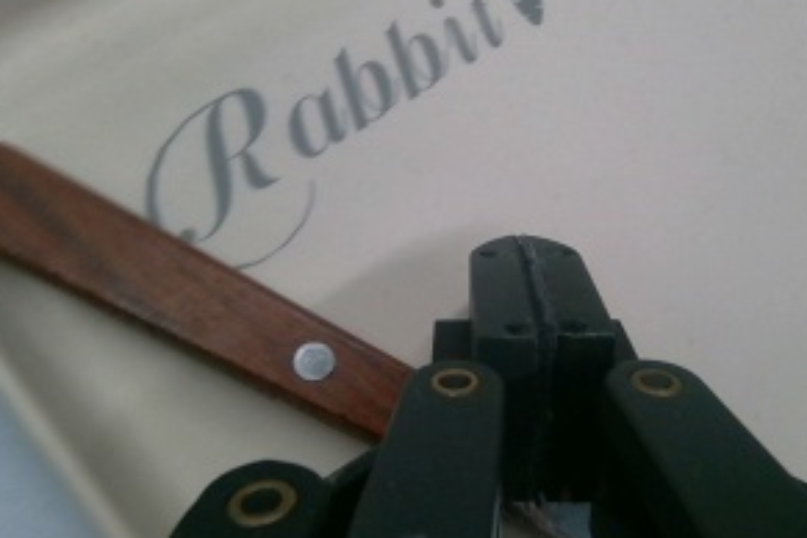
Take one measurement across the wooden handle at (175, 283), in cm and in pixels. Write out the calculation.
Real span ~ 1.5 cm
Edge pixels: (154, 328), (193, 248)
Span in pixels = sqrt((193 - 154)**2 + (328 - 248)**2) = 89 px
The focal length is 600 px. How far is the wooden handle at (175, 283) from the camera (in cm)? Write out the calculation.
Distance = focal length * real span / span in pixels = 600 * 1.5 / 89 = 10.1 cm
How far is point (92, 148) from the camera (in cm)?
10.7
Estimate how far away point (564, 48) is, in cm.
13.6
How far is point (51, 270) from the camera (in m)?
0.094
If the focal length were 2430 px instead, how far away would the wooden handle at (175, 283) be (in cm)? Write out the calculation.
Distance = focal length * real span / span in pixels = 2430 * 1.5 / 89 = 41.0 cm
